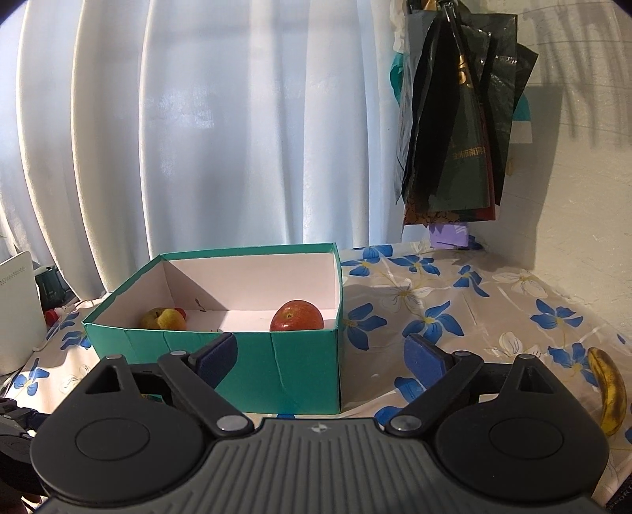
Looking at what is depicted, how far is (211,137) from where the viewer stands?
50.7cm

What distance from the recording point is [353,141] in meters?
0.561

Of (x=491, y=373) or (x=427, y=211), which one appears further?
(x=427, y=211)

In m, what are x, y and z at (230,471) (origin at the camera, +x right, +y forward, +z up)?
(-0.016, 0.041, -0.036)

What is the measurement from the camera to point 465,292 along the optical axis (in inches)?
16.95

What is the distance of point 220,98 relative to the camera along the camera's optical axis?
480 mm

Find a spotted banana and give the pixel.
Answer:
(610, 389)

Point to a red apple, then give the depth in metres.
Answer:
[297, 316], 0.348 metres

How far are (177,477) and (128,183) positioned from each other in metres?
0.614

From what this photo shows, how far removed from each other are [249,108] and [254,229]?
256mm

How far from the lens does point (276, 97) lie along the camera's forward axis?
0.505 m

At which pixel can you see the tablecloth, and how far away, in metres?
(474,316), 0.391 metres

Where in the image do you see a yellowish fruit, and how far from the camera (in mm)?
(164, 318), 341 mm

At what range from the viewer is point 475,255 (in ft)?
1.944

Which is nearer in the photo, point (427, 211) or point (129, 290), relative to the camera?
point (129, 290)

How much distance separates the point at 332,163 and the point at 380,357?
0.402 m

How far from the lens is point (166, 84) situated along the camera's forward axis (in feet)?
1.391

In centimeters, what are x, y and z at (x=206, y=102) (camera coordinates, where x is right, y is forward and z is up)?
(-21.6, 47.3, 31.4)

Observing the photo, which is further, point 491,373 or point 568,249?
point 568,249

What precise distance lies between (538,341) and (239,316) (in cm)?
44.7

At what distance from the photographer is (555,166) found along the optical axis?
376 mm
